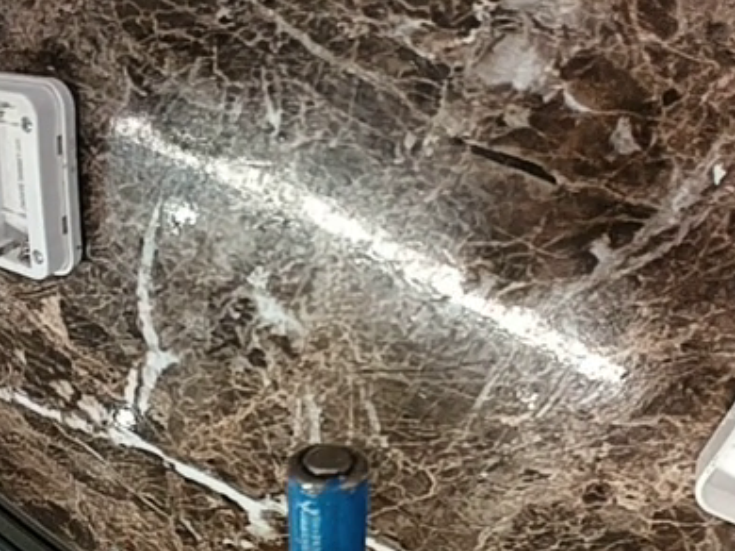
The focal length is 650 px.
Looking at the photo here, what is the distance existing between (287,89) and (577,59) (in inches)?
2.29

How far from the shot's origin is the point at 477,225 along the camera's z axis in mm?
128

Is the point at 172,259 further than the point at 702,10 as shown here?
Yes

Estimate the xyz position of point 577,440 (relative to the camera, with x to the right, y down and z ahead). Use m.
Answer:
(0.049, 0.037, 0.141)

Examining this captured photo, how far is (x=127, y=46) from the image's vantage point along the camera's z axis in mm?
137

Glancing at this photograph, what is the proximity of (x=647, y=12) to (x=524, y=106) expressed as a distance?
0.029m

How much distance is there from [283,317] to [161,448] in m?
0.073

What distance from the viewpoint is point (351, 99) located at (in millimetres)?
126

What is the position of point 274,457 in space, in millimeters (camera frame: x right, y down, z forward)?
(-26, 51, 175)

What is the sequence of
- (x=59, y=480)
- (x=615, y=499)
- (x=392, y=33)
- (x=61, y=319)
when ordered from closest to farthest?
(x=392, y=33) < (x=615, y=499) < (x=61, y=319) < (x=59, y=480)

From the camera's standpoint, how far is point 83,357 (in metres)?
0.185

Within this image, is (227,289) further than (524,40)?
Yes

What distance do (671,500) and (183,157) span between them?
0.466 feet

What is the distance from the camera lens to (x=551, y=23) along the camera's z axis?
10.8cm

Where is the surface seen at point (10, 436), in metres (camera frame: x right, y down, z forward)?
(-0.141, 0.063, 0.223)

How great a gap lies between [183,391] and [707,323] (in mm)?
136

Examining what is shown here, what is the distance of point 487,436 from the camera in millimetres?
148

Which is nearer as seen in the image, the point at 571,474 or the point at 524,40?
the point at 524,40

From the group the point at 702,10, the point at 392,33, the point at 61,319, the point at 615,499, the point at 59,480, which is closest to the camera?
the point at 702,10

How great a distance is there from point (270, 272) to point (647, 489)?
0.104 meters

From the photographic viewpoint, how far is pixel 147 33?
0.134 meters

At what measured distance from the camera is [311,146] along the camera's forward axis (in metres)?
0.133

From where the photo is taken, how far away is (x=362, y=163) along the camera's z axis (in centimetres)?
13.1
